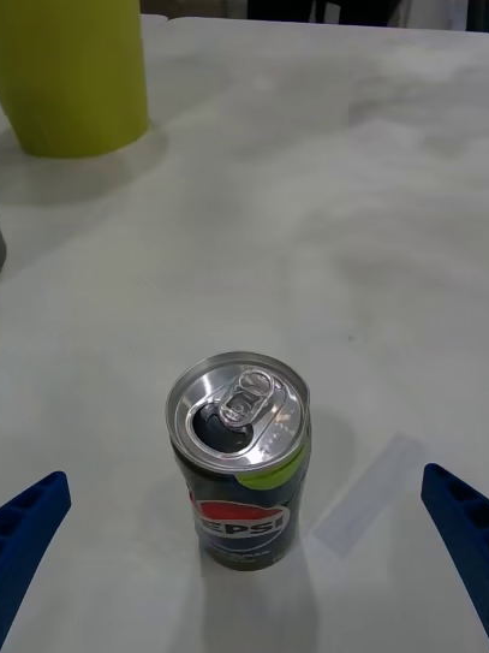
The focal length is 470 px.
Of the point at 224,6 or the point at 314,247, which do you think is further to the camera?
the point at 224,6

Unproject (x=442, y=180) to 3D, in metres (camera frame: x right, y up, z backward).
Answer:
(0.199, 0.145, -0.475)

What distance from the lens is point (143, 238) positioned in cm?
42.3

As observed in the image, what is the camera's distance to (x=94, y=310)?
0.359m

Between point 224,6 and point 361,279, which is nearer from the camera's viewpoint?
point 361,279

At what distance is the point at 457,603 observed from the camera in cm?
21.2

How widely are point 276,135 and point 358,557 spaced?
1.546 ft

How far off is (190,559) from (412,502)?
0.394 feet

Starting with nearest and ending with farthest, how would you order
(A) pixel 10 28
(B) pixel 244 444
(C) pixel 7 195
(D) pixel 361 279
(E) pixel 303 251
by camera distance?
(B) pixel 244 444
(D) pixel 361 279
(E) pixel 303 251
(A) pixel 10 28
(C) pixel 7 195

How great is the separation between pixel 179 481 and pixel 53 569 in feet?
0.246

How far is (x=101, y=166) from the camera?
0.520m

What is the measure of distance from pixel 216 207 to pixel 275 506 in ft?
1.098

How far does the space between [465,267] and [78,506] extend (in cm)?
33.1

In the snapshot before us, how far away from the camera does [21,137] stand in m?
0.537

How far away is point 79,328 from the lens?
0.346m

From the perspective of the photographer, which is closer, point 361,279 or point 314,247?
point 361,279

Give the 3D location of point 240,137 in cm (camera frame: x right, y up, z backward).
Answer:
(-0.4, 21.8, -55.5)

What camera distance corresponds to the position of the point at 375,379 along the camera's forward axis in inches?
11.99

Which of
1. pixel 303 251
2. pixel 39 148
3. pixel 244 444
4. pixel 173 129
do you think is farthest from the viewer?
pixel 173 129

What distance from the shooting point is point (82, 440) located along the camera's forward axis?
11.02 inches

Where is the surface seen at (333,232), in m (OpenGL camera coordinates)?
(0.078, 0.082, -0.419)

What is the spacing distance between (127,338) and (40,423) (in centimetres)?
8.3

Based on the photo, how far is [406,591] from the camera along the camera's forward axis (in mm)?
216
